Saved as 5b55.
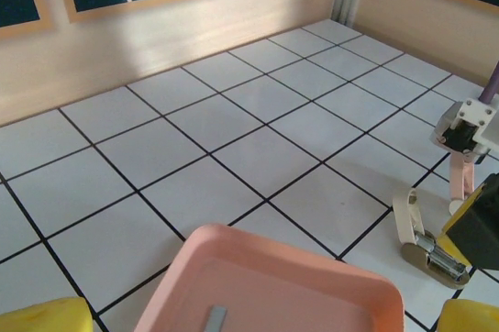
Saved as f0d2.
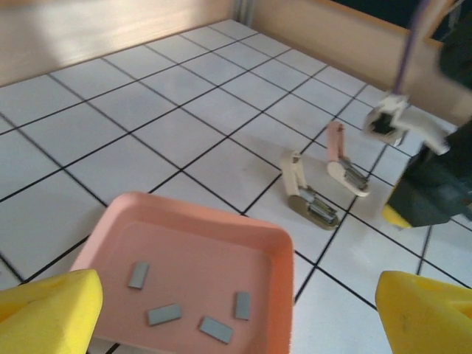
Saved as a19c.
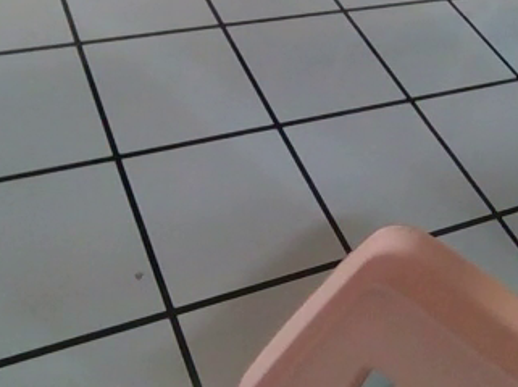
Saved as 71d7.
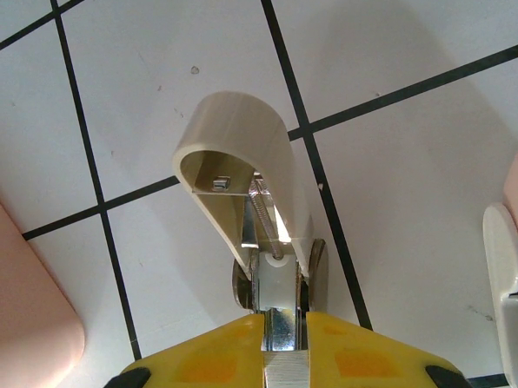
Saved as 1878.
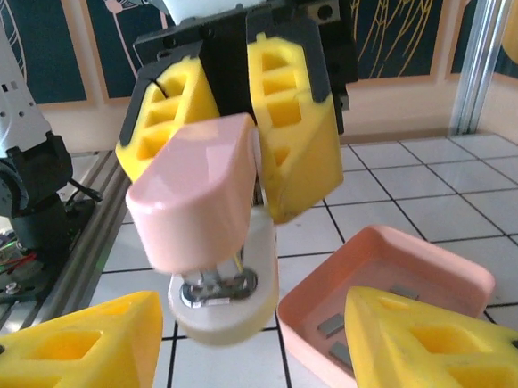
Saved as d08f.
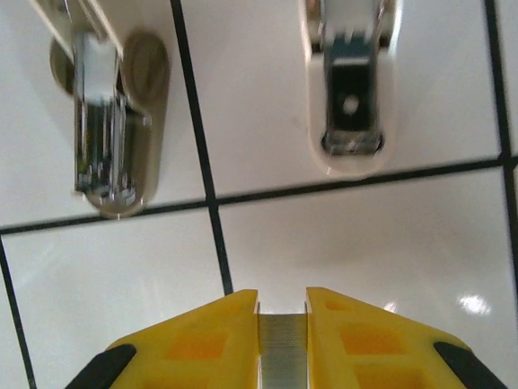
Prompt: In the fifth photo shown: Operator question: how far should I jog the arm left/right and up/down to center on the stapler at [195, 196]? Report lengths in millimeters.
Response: Lining the jaws up with the stapler at [195, 196] requires a translation of 11 millimetres to the left and 41 millimetres up.

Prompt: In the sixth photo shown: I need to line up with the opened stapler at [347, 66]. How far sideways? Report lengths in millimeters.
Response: Measured left/right from the fingertips, the opened stapler at [347, 66] sits 18 millimetres to the right.

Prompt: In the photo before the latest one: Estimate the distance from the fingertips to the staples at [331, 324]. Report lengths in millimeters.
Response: Measured at the fingertips, my distance to the staples at [331, 324] is 274 millimetres.

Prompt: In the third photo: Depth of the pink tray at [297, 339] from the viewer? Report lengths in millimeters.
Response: Seen from the camera, the pink tray at [297, 339] lies at a depth of 285 millimetres.

